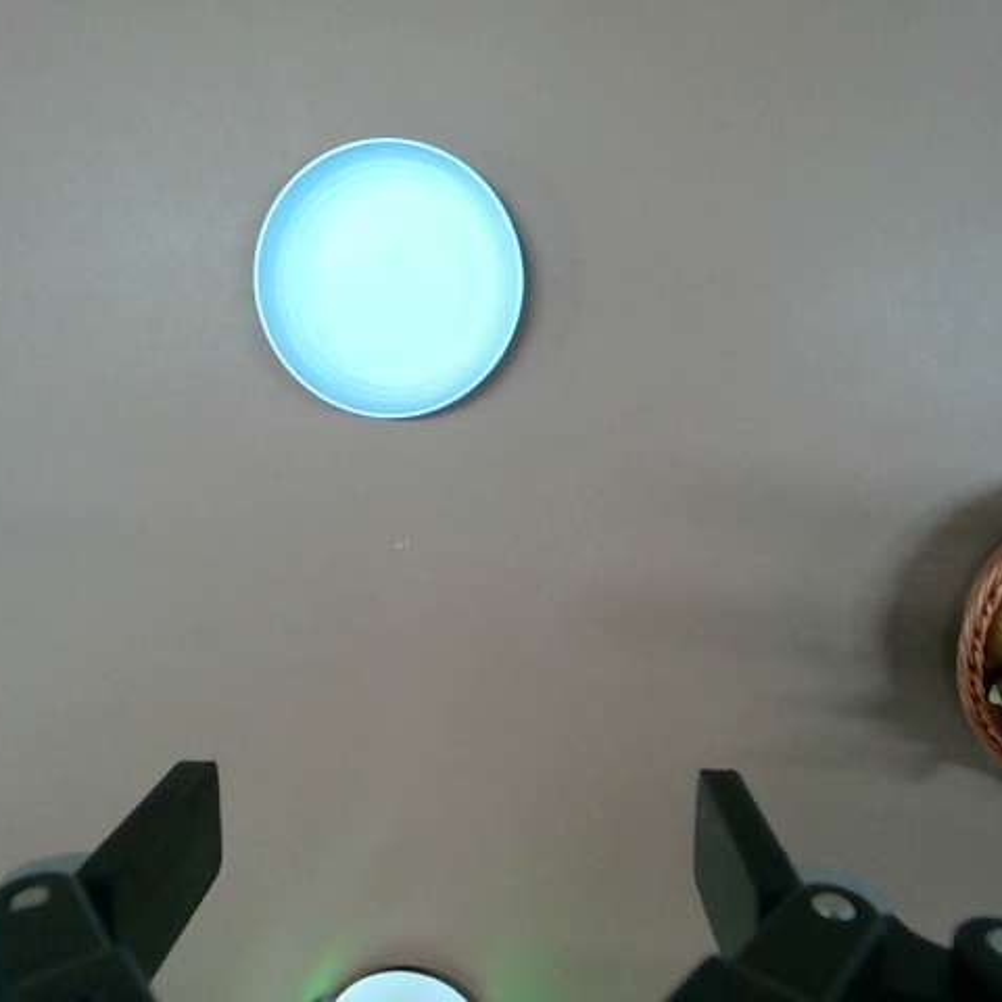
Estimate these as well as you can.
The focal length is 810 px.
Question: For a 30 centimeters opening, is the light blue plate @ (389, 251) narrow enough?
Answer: yes

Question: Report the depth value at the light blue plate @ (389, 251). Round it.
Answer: 61 centimeters

